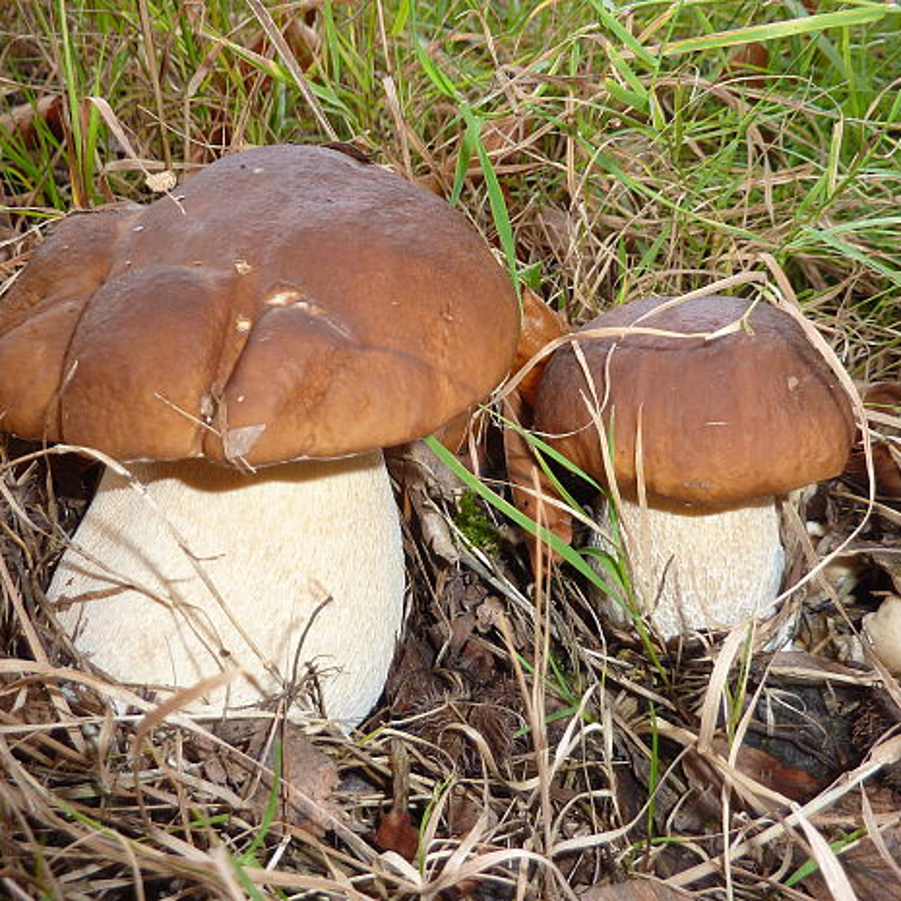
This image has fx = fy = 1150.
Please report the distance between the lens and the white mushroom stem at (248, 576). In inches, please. approx. 11.9 inches
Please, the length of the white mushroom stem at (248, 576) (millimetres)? approx. 92 millimetres
